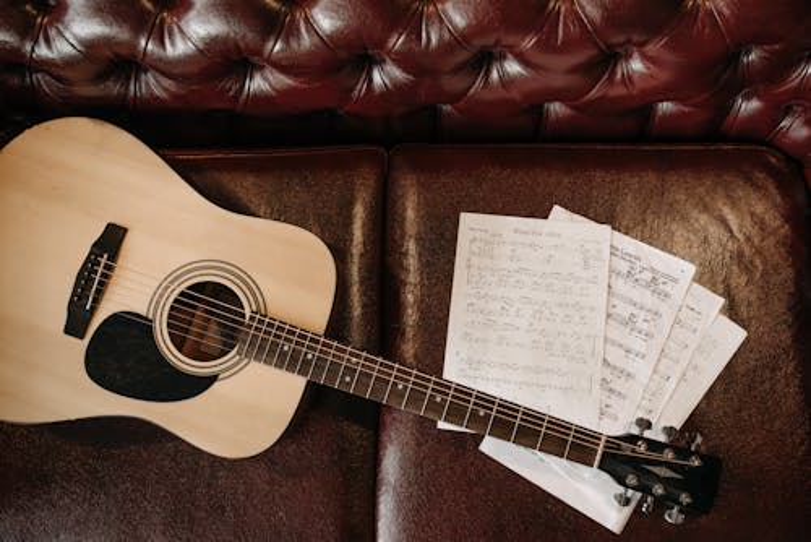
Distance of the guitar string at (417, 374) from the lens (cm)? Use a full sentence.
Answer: The range from the camera to the guitar string at (417, 374) is 112.0 centimetres.
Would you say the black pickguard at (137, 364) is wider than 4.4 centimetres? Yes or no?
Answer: Yes.
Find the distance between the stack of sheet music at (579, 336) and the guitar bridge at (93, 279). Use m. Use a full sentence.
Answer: The distance separating the stack of sheet music at (579, 336) and the guitar bridge at (93, 279) is roughly 0.629 metres.
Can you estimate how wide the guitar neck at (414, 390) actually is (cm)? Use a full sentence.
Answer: The real-world width of the guitar neck at (414, 390) is close to 4.7 centimetres.
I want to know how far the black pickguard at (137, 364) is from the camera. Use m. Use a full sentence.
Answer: The estimated depth of the black pickguard at (137, 364) from the camera is 1.124 metres.
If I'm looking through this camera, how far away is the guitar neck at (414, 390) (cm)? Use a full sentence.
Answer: The guitar neck at (414, 390) sits 111.7 centimetres from the camera.
